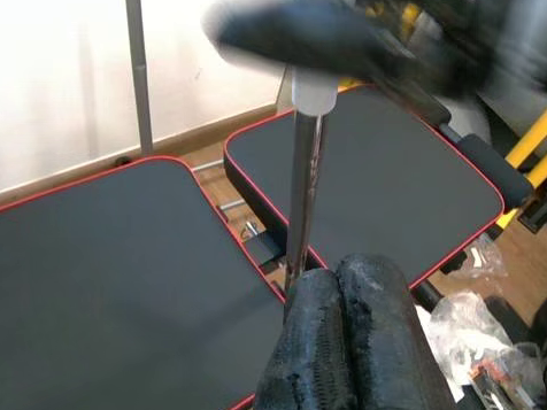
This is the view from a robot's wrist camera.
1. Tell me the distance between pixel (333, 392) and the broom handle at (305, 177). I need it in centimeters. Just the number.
21.9
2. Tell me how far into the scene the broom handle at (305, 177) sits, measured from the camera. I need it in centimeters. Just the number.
28.0
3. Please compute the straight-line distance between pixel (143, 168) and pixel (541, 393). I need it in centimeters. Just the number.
83.9
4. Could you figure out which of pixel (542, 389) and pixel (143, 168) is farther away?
pixel (542, 389)
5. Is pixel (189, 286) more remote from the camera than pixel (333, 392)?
yes
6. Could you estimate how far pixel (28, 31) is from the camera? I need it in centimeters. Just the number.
74.1
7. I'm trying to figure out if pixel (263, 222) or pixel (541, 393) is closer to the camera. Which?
pixel (263, 222)
